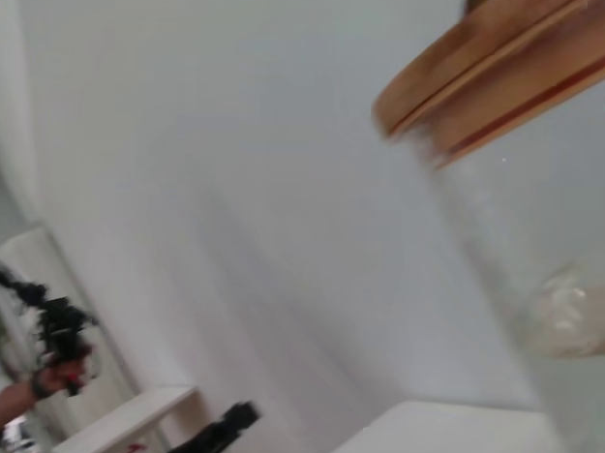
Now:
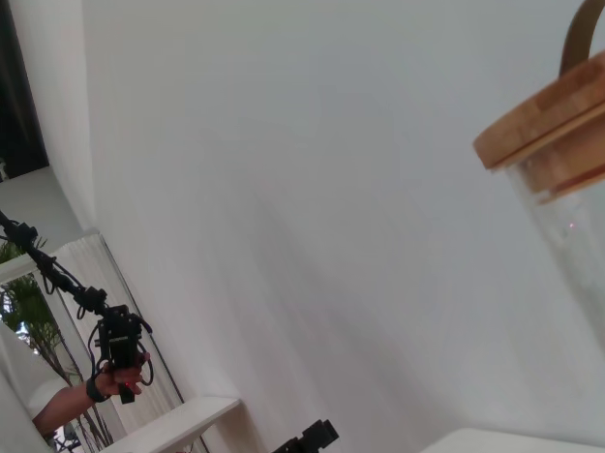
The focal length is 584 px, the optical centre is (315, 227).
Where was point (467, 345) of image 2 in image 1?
[407, 320]
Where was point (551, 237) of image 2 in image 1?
[449, 205]
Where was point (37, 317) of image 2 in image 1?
out of view
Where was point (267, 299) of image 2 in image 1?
[216, 286]
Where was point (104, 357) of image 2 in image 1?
[45, 351]
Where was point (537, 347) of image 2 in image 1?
[472, 319]
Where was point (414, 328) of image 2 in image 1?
[358, 307]
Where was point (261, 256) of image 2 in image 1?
[208, 242]
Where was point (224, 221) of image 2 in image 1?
[168, 208]
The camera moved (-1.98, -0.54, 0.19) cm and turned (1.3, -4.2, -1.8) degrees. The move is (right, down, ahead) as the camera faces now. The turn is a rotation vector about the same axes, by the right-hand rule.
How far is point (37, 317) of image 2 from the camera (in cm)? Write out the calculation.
Match in image 1: out of view, so can't triangulate
Depth by eye ≈ 336.3 cm
